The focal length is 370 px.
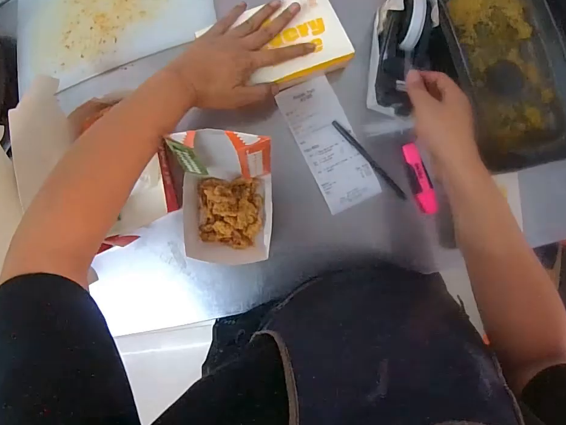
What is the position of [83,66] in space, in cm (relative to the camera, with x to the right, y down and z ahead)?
(-30.4, -23.1, 47.9)

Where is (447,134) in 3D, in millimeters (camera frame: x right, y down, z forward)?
(169, -85, 355)

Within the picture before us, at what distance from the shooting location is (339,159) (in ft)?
1.669

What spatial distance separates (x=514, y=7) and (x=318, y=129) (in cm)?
39.4

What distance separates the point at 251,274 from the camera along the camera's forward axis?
520 mm

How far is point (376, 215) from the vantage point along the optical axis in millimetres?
682

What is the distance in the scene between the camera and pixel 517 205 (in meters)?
0.469

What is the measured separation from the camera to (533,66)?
0.471 m

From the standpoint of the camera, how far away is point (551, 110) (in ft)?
1.572

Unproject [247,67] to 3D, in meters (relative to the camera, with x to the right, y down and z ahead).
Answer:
(-0.042, -0.171, 0.414)

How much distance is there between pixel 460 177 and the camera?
1.142 feet

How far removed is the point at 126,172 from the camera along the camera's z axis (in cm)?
31.5

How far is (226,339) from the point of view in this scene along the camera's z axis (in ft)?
1.600
